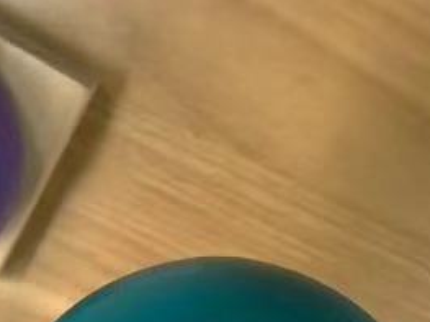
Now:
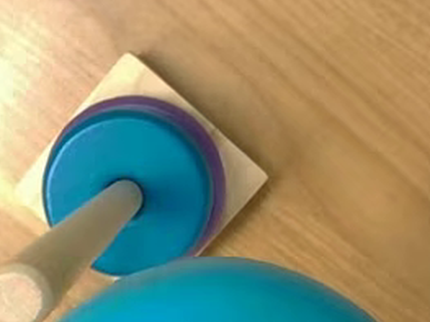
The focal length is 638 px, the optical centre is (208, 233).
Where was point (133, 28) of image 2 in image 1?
out of view
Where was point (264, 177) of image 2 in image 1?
[84, 93]
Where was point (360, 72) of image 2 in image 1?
out of view
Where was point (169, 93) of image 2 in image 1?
out of view
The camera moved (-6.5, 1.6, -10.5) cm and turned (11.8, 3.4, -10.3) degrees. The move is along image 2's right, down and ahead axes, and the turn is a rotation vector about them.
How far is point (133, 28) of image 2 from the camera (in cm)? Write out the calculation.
Match in image 1: out of view, so can't triangulate
Depth ≈ 29.1 cm
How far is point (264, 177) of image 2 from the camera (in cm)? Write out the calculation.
Match in image 1: (84, 93)
Lens distortion: small
Corrected for the turn = (84, 93) rotated by (-11.8, -3.4, 10.3) degrees = (63, 202)
Parallax in x = 63 - 264 = -201 px
Pixels from centre = 63 - 208 = -145 px
Depth = (focal length × move right - pixels from centre × move ahead) / parallax = (638 × (-6.5) - (-145) × (-10.5)) / (-201) = (-4147 - 1522.5) / (-201) = -5669.5 / (-201) = 28.2 cm
